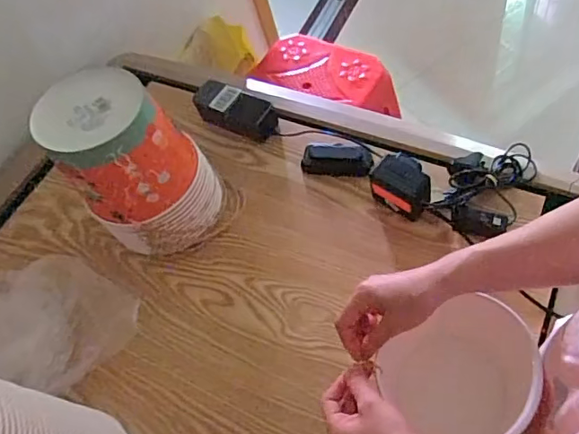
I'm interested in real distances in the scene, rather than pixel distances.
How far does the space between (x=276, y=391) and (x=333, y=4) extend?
192.6cm

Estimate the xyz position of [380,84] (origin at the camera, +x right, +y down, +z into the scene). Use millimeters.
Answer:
(207, -300, 1144)

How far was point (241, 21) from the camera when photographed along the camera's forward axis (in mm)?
1746

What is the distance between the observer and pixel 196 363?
689mm

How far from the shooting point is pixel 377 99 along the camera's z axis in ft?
3.82

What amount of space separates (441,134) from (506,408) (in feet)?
1.37

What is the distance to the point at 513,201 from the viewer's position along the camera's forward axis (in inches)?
26.67

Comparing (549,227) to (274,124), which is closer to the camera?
(549,227)

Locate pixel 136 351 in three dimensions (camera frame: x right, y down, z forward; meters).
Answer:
(-0.190, 0.174, 0.706)

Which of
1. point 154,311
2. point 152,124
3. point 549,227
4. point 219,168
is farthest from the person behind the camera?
point 219,168

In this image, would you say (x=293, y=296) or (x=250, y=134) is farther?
(x=250, y=134)

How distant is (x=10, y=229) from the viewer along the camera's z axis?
33.92 inches

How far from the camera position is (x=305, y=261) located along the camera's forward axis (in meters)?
0.73

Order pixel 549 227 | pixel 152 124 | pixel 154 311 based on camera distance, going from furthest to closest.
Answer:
pixel 154 311
pixel 152 124
pixel 549 227

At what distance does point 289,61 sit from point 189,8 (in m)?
0.64

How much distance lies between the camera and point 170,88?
37.29 inches

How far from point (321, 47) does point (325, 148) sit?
1.527 ft

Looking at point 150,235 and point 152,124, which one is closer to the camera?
point 152,124

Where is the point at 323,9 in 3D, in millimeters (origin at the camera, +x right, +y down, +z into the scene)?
(153, -889, 2204)

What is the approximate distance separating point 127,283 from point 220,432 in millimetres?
242

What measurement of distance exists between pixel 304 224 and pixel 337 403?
1.060 ft

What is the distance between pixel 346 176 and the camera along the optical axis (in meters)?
0.78

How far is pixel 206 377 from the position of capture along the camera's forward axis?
2.224 ft
